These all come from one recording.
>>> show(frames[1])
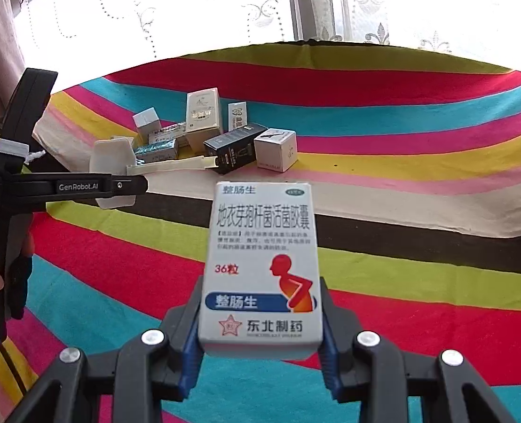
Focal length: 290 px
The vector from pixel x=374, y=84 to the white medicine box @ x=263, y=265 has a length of 41.7 centimetres.
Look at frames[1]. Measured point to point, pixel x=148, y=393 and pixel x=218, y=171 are 33.6 centimetres apart.
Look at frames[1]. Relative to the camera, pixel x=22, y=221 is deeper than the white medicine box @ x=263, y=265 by 5.0 centimetres.
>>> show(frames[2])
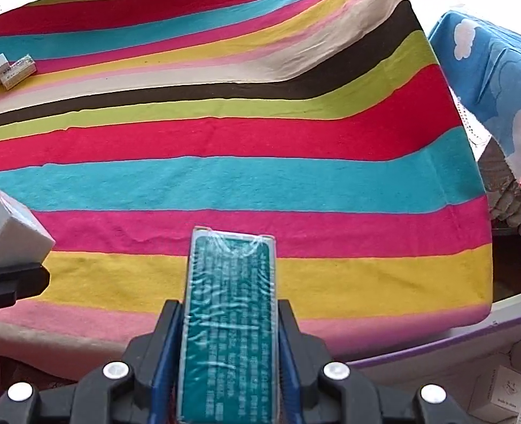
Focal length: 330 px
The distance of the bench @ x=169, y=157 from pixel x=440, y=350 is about 27.0 centimetres.
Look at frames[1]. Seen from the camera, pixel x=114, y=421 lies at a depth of 4.5 centimetres.
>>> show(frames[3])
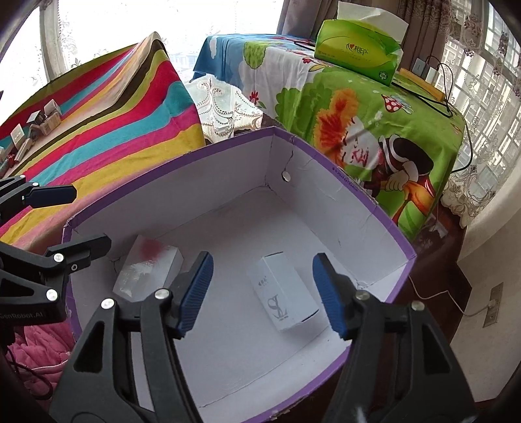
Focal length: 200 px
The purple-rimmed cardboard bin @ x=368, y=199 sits 19.2 centimetres from the camera.
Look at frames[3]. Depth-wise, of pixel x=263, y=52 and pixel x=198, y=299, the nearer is pixel x=198, y=299.
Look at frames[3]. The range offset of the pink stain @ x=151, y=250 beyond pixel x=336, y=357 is 10.4 centimetres.
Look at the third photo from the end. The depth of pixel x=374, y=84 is 40.2 centimetres.
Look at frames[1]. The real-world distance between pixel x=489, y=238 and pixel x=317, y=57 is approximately 37.3 centimetres.
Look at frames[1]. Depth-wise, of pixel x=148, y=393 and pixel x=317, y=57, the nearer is pixel x=148, y=393.
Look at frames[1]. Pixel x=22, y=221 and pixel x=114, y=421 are 17.1 centimetres apart.
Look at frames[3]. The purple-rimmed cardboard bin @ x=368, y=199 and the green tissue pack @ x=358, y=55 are 21.9 centimetres apart.
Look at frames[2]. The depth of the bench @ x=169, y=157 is 29.1 centimetres.
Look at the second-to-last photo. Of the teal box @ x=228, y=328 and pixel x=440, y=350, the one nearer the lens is the teal box @ x=228, y=328.
